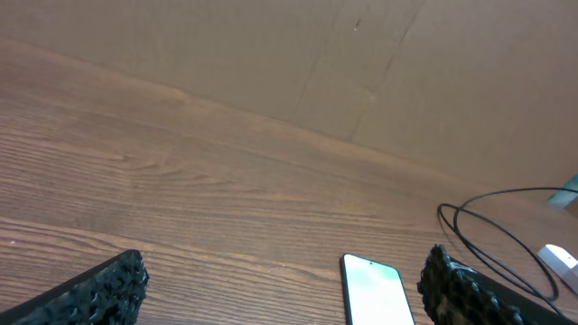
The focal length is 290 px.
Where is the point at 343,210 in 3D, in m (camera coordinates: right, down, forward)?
(0.080, 0.070, 0.438)

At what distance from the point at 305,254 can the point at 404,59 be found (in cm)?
46.1

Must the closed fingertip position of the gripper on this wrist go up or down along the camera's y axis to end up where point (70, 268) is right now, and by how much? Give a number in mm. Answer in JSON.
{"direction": "down", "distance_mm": 50}

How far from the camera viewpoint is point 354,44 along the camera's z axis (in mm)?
571

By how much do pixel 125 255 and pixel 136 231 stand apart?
22.2cm

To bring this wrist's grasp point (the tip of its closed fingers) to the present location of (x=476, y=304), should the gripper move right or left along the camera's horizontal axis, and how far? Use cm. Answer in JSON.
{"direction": "right", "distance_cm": 4.8}

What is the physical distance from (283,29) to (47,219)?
459 mm

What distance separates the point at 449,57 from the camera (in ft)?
1.973

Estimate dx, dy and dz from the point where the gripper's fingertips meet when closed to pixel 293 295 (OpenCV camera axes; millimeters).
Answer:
(5, 96, 191)

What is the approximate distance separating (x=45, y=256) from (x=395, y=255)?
378mm

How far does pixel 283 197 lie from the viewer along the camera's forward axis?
16.17 inches

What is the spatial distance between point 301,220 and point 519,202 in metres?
0.712

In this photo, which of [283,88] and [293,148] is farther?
[283,88]

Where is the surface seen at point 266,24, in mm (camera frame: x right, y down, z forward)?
(-42, -254, 535)

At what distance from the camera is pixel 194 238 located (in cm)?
29.8

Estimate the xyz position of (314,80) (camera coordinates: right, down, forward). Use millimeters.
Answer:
(51, -169, 599)

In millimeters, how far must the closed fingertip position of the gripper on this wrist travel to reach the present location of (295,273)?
230

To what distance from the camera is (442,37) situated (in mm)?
579

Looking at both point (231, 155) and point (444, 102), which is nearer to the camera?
point (231, 155)

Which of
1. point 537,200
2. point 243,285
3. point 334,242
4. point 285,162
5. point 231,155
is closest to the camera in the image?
point 243,285

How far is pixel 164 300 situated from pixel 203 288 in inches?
1.31

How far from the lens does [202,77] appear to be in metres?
0.570

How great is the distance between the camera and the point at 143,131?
41.8 cm

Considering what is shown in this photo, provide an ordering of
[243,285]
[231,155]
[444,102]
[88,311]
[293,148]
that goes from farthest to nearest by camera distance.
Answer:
1. [444,102]
2. [293,148]
3. [231,155]
4. [243,285]
5. [88,311]

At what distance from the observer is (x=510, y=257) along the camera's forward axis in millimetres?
505

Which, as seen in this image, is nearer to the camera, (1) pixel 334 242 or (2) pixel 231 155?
(1) pixel 334 242

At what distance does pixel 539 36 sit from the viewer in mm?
595
